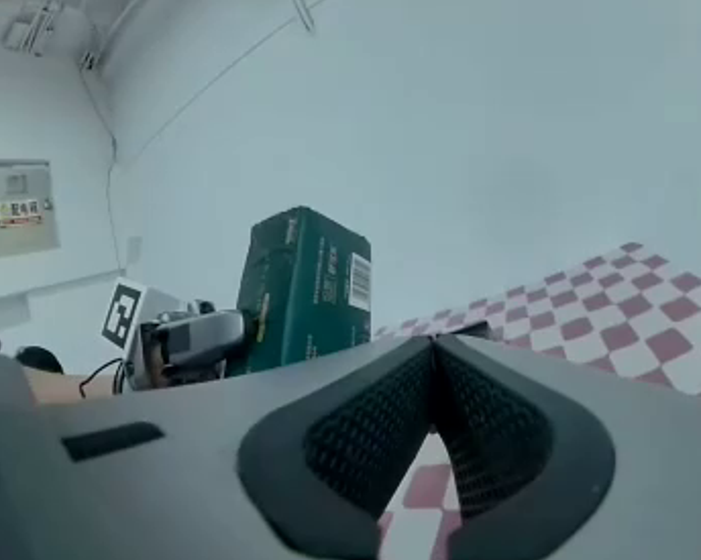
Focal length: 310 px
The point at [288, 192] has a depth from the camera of 50.8 inches.
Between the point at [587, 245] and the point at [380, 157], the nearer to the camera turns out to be the point at [587, 245].
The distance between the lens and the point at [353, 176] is 44.4 inches.
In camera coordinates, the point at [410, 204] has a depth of 41.6 inches.
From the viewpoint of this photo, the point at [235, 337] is 8.6 inches away.
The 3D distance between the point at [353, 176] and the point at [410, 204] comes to 9.9 inches.
